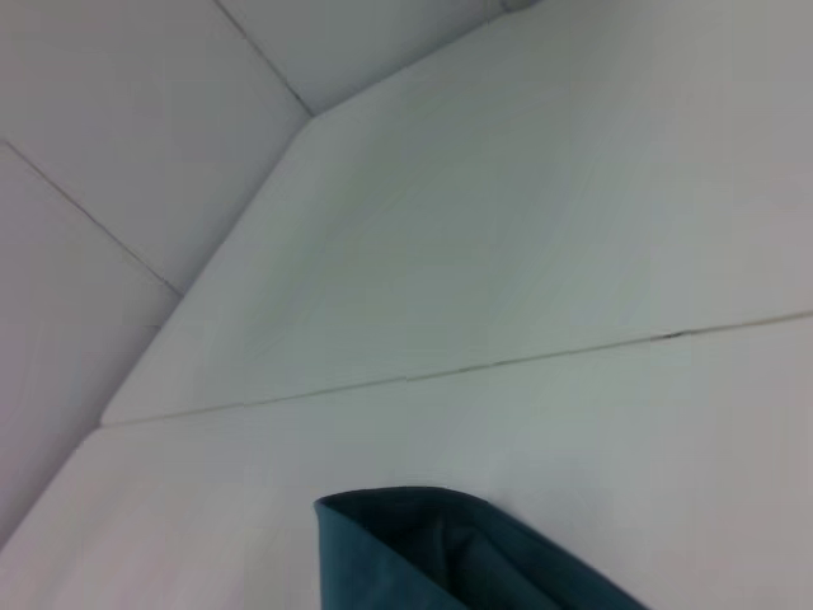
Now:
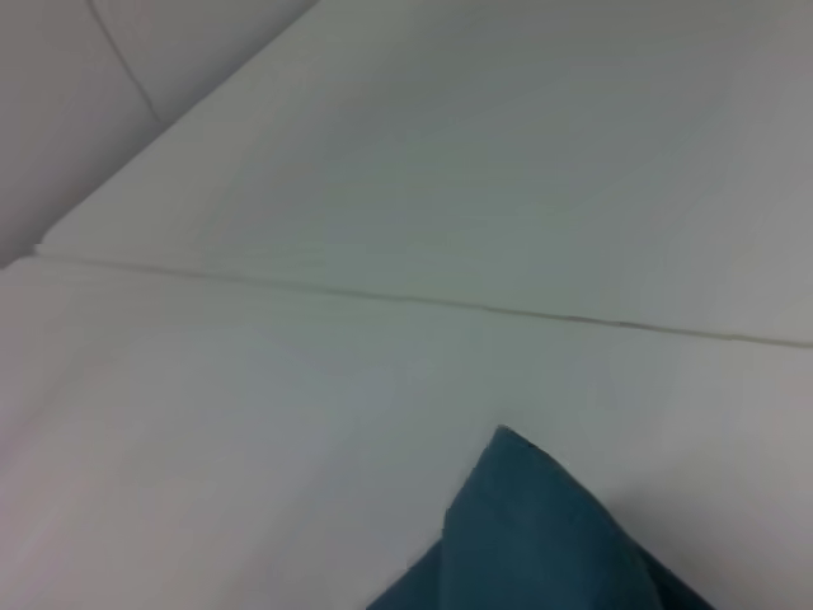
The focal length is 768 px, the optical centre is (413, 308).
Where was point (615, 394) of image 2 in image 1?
[496, 418]
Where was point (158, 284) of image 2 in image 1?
[189, 428]
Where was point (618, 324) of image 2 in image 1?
[497, 366]
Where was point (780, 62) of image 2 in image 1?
[598, 129]
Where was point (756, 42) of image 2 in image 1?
[582, 116]
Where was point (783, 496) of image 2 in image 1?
[596, 457]
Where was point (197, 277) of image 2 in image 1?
[216, 415]
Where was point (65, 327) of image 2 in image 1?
[129, 482]
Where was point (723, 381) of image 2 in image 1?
[561, 388]
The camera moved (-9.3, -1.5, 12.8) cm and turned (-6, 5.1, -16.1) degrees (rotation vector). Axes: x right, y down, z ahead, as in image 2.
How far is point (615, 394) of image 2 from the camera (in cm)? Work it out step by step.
In image 1: (496, 418)
Lens distortion: small
Corrected for the turn = (496, 418) rotated by (6, -5.1, 16.1) degrees = (406, 346)
Shift in x = 406 - 615 = -209 px
Pixels from centre = 406 - 413 = -7 px
Depth = (focal length * move right - pixels from centre * move ahead) / shift = (768 * (-9.3) - (-7) * 12.8) / (-209) = (-7142.4 - (-89.6)) / (-209) = -7052.8 / (-209) = 33.7 cm
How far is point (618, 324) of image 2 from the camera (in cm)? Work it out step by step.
In image 1: (497, 366)
Lens distortion: small
Corrected for the turn = (497, 366) rotated by (6, -5.1, 16.1) degrees = (421, 298)
Shift in x = 421 - 618 = -197 px
Pixels from centre = 421 - 413 = 8 px
Depth = (focal length * move right - pixels from centre * move ahead) / shift = (768 * (-9.3) - 8 * 12.8) / (-197) = (-7142.4 - 102.4) / (-197) = -7244.8 / (-197) = 36.8 cm
